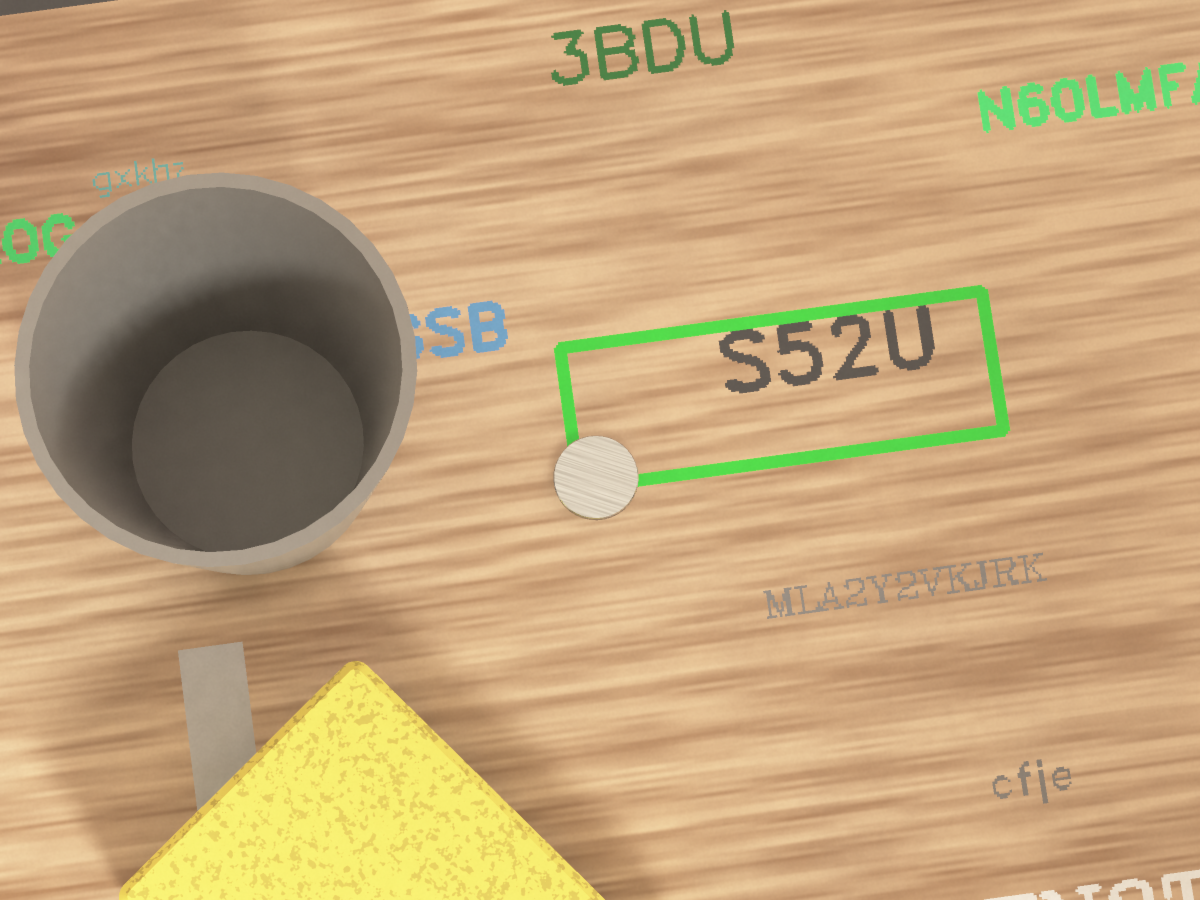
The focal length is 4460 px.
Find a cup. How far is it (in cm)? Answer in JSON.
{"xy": [216, 372], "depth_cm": 97.6}
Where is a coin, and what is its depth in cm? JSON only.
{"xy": [595, 477], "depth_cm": 97.4}
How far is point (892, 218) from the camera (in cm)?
98.7
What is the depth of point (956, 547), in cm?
97.3
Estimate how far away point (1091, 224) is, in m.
0.986
